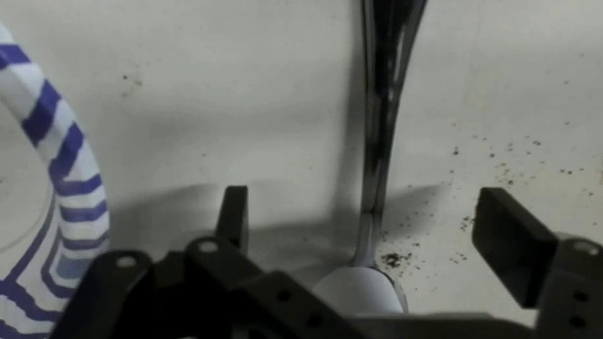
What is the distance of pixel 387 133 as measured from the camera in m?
0.160

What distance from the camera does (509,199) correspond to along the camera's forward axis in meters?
0.152

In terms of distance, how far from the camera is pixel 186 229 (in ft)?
0.591

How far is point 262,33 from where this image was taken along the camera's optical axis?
0.140 m

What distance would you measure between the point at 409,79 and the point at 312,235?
0.070 m

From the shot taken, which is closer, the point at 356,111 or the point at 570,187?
the point at 356,111

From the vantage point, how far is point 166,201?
0.564 feet

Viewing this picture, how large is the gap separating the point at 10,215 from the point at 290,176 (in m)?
0.101

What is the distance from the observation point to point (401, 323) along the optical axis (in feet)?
0.314

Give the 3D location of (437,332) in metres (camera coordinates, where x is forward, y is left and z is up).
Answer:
(0.093, -0.026, -0.031)

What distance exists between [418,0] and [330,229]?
0.089 meters

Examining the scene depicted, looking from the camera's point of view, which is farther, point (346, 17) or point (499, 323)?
point (346, 17)

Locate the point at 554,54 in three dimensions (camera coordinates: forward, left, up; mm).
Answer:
(152, -77, 35)

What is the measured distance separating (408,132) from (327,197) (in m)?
0.037

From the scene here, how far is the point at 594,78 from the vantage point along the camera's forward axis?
15.8 centimetres

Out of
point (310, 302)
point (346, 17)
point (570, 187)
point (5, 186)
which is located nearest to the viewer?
point (310, 302)

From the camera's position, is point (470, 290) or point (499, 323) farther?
point (470, 290)

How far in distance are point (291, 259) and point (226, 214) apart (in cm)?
6.5

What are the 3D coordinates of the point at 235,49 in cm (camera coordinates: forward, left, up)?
(14.2, 2.0, 3.6)

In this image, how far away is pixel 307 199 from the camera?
0.579 feet

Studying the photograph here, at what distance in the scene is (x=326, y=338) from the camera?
3.17 inches

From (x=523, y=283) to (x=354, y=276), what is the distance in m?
0.068

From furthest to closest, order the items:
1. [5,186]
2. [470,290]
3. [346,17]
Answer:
[470,290]
[5,186]
[346,17]
